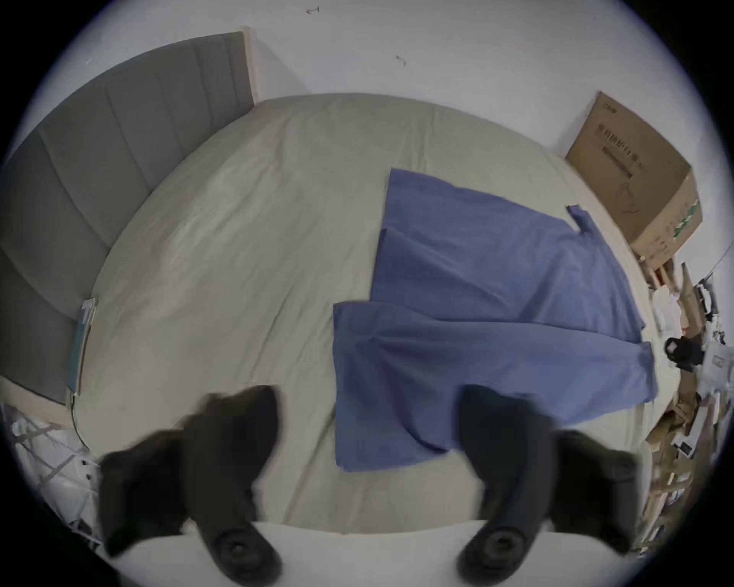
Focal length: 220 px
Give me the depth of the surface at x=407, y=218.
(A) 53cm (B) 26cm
B
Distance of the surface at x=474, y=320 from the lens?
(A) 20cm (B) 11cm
A
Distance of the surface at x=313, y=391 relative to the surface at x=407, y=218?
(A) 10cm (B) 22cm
B
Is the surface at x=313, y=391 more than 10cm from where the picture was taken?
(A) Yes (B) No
A
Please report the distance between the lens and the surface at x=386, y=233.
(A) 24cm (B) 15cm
A
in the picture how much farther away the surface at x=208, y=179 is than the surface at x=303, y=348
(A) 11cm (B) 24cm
A
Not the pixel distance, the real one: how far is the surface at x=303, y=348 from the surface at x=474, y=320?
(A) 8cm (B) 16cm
B
